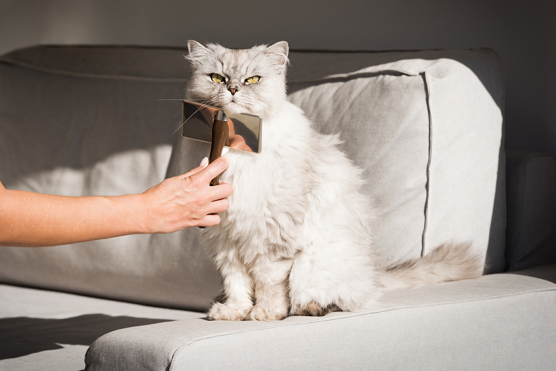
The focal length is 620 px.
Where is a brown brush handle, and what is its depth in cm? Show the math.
Pixel: (218, 141)
Endpoints: (205, 227), (222, 112)
Apparent size = √((222 − 205)² + (227 − 112)²) = 116 px
Actual size ≈ 14.0 cm
Distance = focal length × actual size ÷ apparent size = 620 × 14.0 ÷ 116 = 74.8 cm
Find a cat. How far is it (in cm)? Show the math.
Pixel: (295, 205)
Endpoints: (191, 40), (360, 309)
Apparent size = √((360 − 191)² + (309 − 40)²) = 318 px
Actual size ≈ 41.1 cm
Distance = focal length × actual size ÷ apparent size = 620 × 41.1 ÷ 318 = 80.1 cm
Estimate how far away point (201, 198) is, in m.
0.735
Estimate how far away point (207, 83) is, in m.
0.796
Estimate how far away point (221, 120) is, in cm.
74.2
